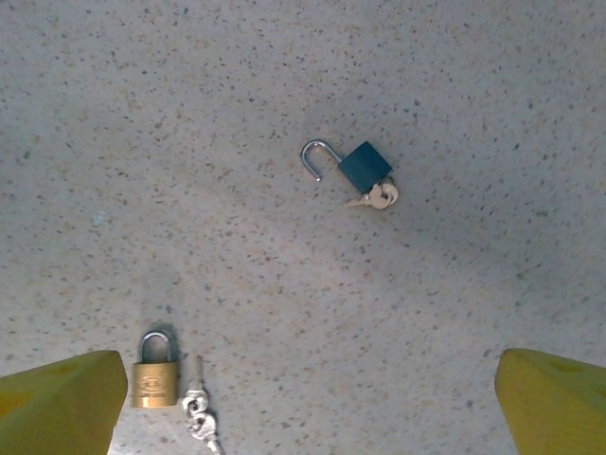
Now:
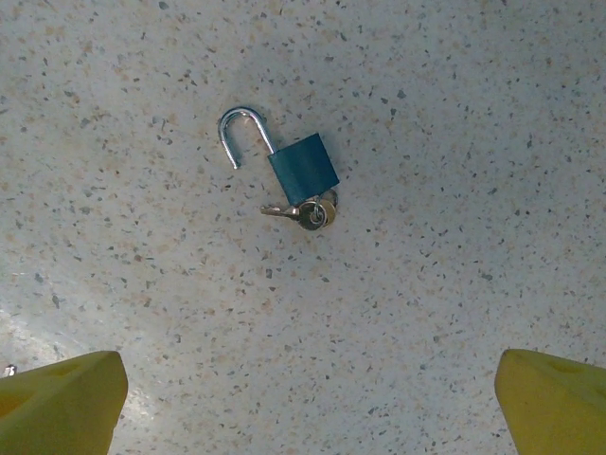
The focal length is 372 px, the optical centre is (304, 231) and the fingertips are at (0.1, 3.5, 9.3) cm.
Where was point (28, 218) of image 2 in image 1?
[195, 247]
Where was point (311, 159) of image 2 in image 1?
[366, 158]
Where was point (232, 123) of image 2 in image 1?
[309, 153]
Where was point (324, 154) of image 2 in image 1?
[375, 153]
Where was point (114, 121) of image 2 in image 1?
[236, 173]
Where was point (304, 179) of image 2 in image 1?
[365, 173]
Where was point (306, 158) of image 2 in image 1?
[363, 159]
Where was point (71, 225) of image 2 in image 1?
[221, 245]
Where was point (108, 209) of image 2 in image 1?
[242, 229]
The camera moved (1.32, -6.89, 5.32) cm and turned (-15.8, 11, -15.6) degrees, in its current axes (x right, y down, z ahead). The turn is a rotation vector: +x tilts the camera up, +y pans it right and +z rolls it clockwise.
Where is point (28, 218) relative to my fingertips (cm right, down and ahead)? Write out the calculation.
Same point in image 1: (195, 247)
Lens distortion: small
With the camera's turn undone = (195, 247) rotated by (15.8, -11, 15.6) degrees = (121, 96)
Parallax in y = 96 - 218 = -122 px
Pixels from centre = 96 - 231 = -135 px
Depth = (focal length · move down - pixels from centre · move ahead) / parallax = (372 · (-6.89) - (-135) · 5.32) / (-122) = (-2563.08 - (-718.2)) / (-122) = -1844.88 / (-122) = 15.1 cm
Right of the camera = (x - centre x) · depth / focal length = (28 - 304) · 15.1 / 372 = -11.2 cm
Down from the camera = (y - centre y) · depth / focal length = (218 - 231) · 15.1 / 372 = -0.5 cm
Offset = (right, down, depth) - fingertips = (-11.2, -0.5, 15.1) - (0.1, 3.5, 9.3) = (-11.3, -4.0, 5.8) cm
If I closed now, would that point be between the fingertips? no
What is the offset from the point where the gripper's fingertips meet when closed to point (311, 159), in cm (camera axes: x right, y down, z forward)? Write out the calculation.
Same point in image 1: (366, 158)
Lens distortion: small
With the camera's turn undone = (366, 158) rotated by (15.8, -11, 15.6) degrees = (330, 58)
Parallax in y = 58 - 159 = -101 px
Pixels from centre = 58 - 231 = -173 px
Depth = (focal length · move down - pixels from centre · move ahead) / parallax = (372 · (-6.89) - (-173) · 5.32) / (-101) = (-2563.08 - (-920.36)) / (-101) = -1642.72 / (-101) = 16.3 cm
Right of the camera = (x - centre x) · depth / focal length = (311 - 304) · 16.3 / 372 = 0.3 cm
Down from the camera = (y - centre y) · depth / focal length = (159 - 231) · 16.3 / 372 = -3.2 cm
Offset = (right, down, depth) - fingertips = (0.3, -3.2, 16.3) - (0.1, 3.5, 9.3) = (0.2, -6.7, 7.0) cm
If I closed now, would that point be between the fingertips? no
